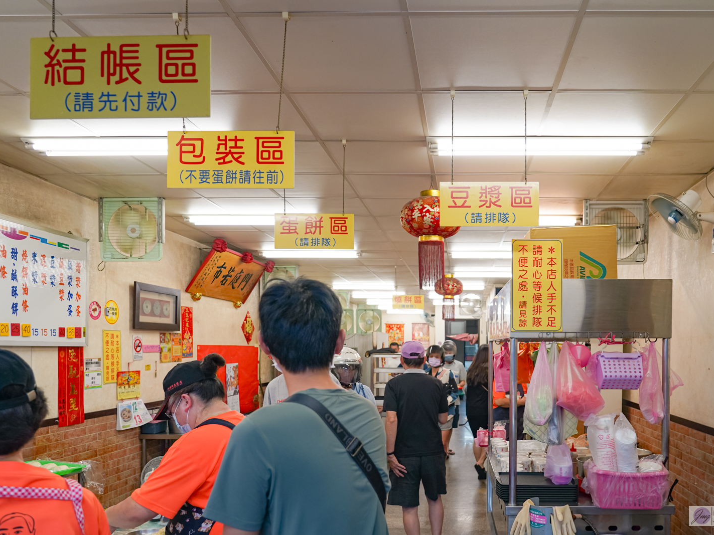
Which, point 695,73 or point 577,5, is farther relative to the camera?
point 695,73

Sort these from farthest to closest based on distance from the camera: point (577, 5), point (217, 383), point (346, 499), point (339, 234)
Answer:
point (339, 234)
point (577, 5)
point (217, 383)
point (346, 499)

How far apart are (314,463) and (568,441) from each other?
12.8 feet

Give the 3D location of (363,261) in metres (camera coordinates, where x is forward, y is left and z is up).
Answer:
(11.57, -0.13, 0.11)

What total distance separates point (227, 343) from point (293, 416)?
9.08 meters

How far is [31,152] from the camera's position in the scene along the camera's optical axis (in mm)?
4955

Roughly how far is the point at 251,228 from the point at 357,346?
6795mm

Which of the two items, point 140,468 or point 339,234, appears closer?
point 339,234

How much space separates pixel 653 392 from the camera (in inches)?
144

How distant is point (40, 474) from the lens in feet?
4.82

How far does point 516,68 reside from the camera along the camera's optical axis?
351 cm

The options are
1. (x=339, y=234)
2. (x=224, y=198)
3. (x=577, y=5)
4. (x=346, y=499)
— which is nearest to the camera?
(x=346, y=499)

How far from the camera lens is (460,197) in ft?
14.1

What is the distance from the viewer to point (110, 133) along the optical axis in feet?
15.2

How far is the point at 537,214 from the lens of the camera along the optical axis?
4261mm

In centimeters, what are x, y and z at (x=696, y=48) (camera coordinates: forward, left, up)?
(320, -182, 118)

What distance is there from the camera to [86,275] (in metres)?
6.16

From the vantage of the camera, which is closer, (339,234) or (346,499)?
(346,499)

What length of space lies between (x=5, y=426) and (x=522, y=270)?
299 centimetres

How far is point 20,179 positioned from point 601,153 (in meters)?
4.97

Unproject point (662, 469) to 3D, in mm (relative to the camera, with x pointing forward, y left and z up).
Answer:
(3512, -1802, -1189)

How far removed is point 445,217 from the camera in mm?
4280

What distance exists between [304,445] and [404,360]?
12.5 ft
